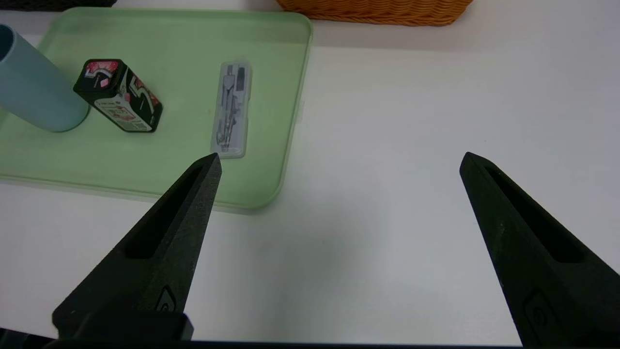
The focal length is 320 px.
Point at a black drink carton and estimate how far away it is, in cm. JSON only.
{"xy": [119, 97], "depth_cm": 30.4}
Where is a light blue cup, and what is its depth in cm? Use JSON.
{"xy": [33, 91], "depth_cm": 32.2}
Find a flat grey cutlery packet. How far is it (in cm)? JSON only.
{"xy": [232, 109], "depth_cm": 35.5}
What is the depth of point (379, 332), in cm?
26.8
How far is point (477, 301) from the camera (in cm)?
27.0
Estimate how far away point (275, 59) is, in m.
0.392
